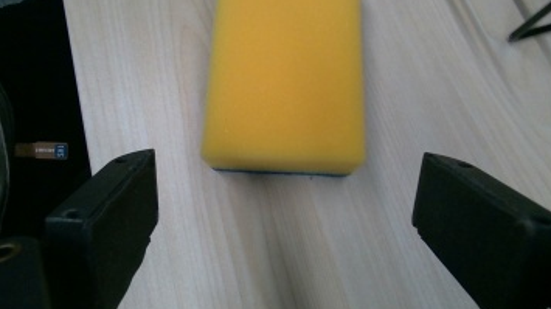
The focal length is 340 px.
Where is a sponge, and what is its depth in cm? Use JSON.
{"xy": [286, 62], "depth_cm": 15.2}
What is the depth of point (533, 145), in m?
0.169
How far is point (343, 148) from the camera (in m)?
0.141
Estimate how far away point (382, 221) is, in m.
0.165
